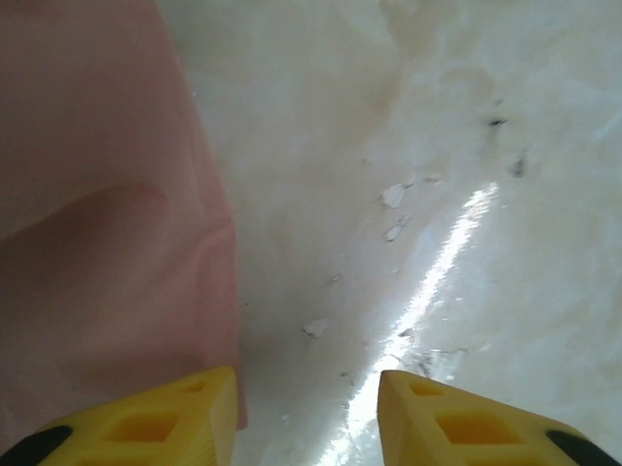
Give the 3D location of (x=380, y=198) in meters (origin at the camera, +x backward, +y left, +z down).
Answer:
(-0.126, -0.022, -0.011)

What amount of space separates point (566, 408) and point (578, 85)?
4.24 inches

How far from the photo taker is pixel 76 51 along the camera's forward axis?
0.12 meters

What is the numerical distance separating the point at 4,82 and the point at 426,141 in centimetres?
12.5

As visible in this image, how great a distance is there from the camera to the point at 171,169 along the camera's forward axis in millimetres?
118

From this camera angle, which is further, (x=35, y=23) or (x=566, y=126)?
(x=566, y=126)

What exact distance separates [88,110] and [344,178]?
0.08 m

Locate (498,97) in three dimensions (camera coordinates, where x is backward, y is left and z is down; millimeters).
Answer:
(-131, -61, -44)

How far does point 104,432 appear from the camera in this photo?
0.207 ft

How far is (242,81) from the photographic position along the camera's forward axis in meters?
0.12

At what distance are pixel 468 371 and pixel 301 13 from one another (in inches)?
4.88

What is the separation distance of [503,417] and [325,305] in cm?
6.3

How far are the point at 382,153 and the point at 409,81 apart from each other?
2.4 cm

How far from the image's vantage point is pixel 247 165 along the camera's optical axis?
0.12 meters

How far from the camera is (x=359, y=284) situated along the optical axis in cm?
12.6

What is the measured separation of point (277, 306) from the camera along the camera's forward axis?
12.3cm

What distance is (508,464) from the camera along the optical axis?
59 mm

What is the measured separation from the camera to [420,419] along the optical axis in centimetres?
6.8

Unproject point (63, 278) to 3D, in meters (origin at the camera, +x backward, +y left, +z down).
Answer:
(-0.115, 0.072, 0.013)
